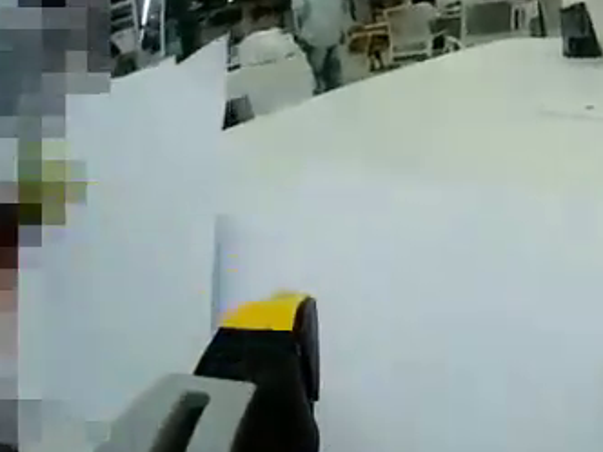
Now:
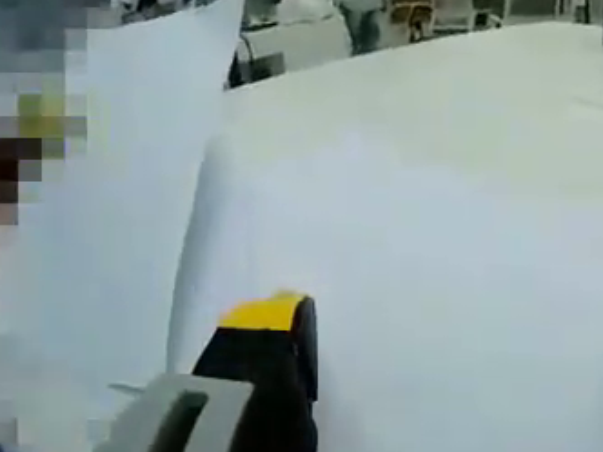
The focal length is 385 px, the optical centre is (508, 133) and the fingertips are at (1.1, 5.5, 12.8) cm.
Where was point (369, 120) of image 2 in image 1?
[356, 151]
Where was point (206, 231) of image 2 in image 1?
[219, 272]
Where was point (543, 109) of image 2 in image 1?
[517, 124]
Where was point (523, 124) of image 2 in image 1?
[502, 140]
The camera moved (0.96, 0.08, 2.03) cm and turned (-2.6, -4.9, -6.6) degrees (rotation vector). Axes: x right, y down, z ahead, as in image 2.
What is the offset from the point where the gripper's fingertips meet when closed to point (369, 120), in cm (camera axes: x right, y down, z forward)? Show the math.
Same point in image 1: (356, 151)
Lens distortion: too large to triangulate
Depth ≈ 34.4 cm
Right of the camera ≈ -13.0 cm
Down from the camera ≈ -1.2 cm
Offset = (right, down, depth) - fingertips = (-13.0, -1.2, 34.4) - (1.1, 5.5, 12.8) = (-14.1, -6.7, 21.6) cm
If I closed now, would that point be between the fingertips? no
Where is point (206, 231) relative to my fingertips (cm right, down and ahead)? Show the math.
Same point in image 1: (219, 272)
Lens distortion: significant, but it mostly cancels in the depth
Corrected for the turn = (219, 272) rotated by (2.6, 4.9, 6.6) degrees = (259, 215)
Disparity in x = 259 - 206 = 53 px
Pixels from centre = 259 - 508 = -249 px
Depth = (focal length × move right - pixels from centre × move ahead) / disparity = (385 × 0.96 - (-249) × 2.03) / 53 = (369.6 - (-505.47)) / 53 = 875.07 / 53 = 16.5 cm
Right of the camera ≈ -17.4 cm
Down from the camera ≈ 5.7 cm
Offset = (right, down, depth) - fingertips = (-17.4, 5.7, 16.5) - (1.1, 5.5, 12.8) = (-18.5, 0.2, 3.7) cm
If I closed now, would that point be between the fingertips? no
